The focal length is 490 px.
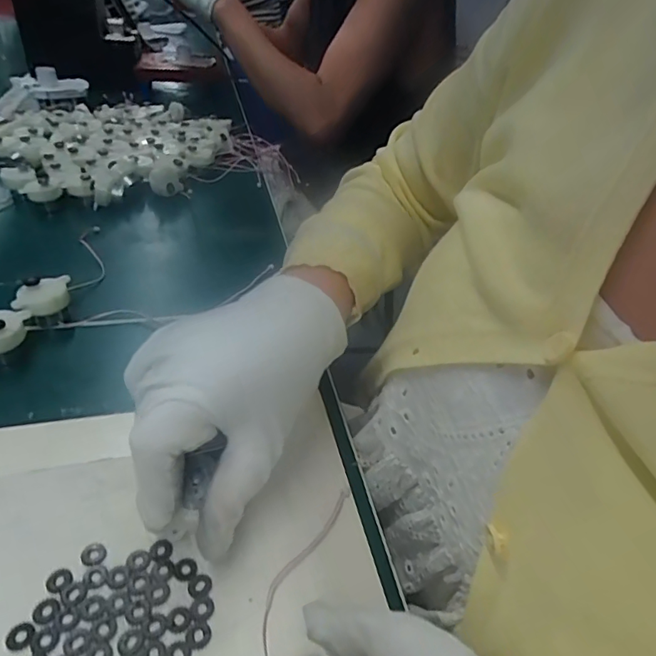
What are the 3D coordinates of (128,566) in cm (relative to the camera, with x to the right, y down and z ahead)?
(-9.4, 11.2, 23.2)

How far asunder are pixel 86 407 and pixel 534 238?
270 mm

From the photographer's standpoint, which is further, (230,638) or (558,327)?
(230,638)

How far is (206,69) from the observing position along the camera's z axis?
2.948ft

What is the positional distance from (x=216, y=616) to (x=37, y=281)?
26.6 cm

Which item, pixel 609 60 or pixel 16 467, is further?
pixel 16 467

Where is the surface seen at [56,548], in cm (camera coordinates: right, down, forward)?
(-13.0, 10.5, 23.6)

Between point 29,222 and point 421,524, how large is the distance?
465 mm

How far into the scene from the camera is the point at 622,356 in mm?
171

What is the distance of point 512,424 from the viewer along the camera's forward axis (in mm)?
203

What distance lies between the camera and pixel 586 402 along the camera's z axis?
175mm

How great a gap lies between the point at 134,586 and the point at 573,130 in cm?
27.7

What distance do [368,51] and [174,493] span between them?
0.770 meters

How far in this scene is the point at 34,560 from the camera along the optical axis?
0.230m

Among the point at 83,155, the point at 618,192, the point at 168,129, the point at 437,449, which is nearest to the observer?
the point at 618,192

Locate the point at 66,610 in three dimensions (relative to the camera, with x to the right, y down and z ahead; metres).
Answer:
(-0.113, 0.122, 0.214)

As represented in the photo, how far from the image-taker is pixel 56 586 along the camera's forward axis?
221 millimetres

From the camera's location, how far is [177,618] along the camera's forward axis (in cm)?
21.8

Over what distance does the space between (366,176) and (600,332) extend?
0.245 m

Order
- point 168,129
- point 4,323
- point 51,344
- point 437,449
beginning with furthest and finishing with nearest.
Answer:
point 168,129
point 51,344
point 4,323
point 437,449

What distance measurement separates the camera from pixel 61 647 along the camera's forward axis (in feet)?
0.669

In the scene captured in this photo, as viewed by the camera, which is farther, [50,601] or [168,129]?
[168,129]

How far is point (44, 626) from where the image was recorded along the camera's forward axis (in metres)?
0.209
